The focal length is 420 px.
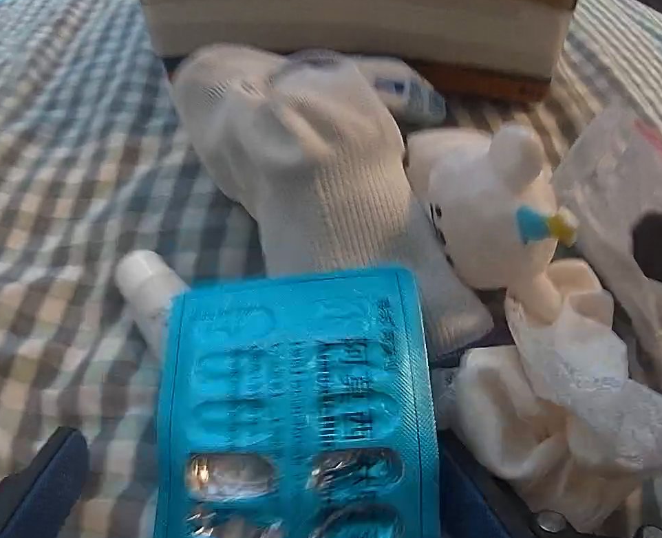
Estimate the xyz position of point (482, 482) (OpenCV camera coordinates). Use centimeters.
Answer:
(3.6, 4.6, 8.3)

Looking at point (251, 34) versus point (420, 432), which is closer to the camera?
point (420, 432)

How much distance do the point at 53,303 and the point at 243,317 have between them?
0.313 ft

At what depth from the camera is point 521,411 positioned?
9.2 cm

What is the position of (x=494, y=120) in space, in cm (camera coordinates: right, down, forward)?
(9.3, -8.3, 21.5)

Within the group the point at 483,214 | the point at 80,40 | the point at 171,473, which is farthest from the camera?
the point at 80,40

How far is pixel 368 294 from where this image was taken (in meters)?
0.105

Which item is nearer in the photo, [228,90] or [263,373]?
[263,373]

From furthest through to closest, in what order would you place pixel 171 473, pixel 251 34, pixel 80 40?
pixel 80 40 > pixel 251 34 > pixel 171 473

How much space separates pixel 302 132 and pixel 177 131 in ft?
0.389

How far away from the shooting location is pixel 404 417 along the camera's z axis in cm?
8.9

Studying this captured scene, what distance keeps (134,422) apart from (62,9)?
38.5 centimetres

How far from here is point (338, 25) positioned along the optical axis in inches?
7.03

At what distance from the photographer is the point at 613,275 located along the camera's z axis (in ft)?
0.415

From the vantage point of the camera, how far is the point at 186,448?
84 mm

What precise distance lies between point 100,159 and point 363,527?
20.1cm

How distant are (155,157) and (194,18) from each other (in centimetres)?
7.4

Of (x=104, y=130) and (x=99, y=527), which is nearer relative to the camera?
(x=99, y=527)

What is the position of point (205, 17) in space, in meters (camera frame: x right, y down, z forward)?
(-0.054, -0.124, 0.173)

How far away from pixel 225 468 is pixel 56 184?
0.173 m

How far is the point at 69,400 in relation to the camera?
0.117 metres

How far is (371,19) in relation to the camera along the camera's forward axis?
0.175m

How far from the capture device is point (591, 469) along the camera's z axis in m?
0.084
